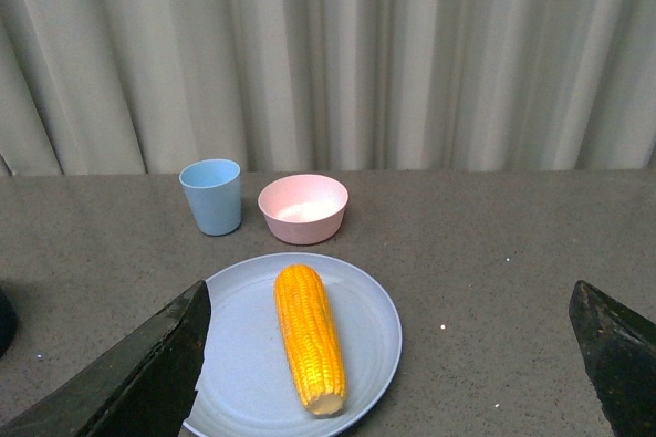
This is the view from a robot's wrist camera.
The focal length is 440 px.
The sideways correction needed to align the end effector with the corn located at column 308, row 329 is 4 centimeters to the left.
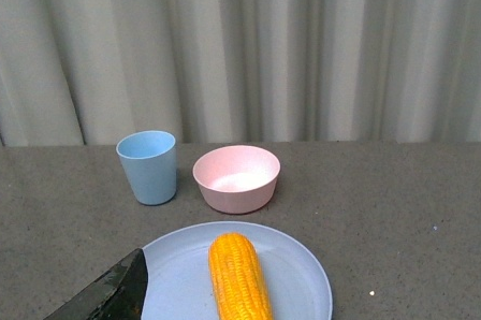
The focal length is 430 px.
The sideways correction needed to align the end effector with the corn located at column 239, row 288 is 4 centimeters to the left.
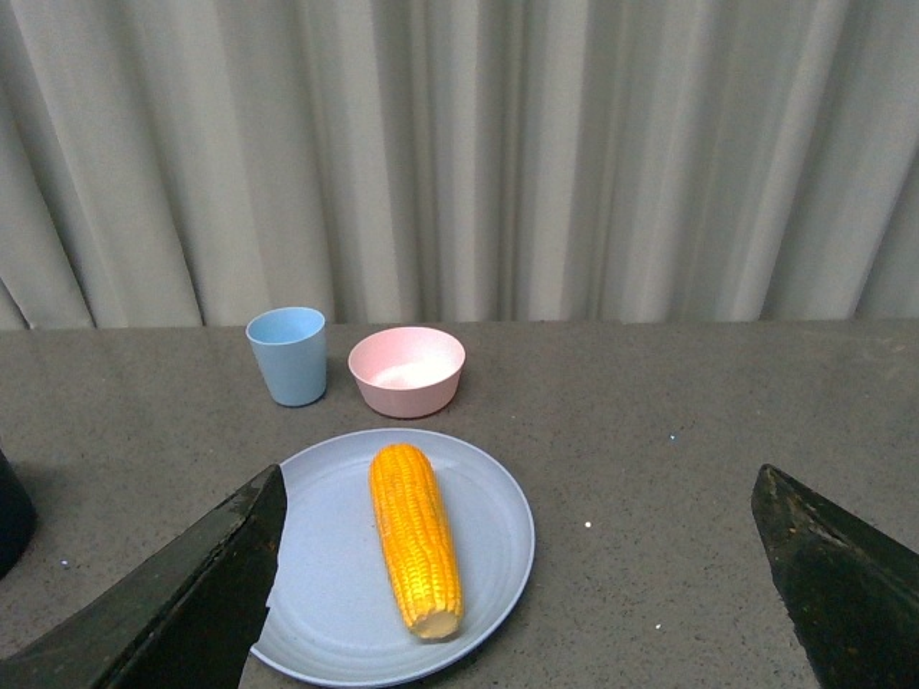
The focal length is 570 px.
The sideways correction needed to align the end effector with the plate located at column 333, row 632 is 9 centimeters to the left.
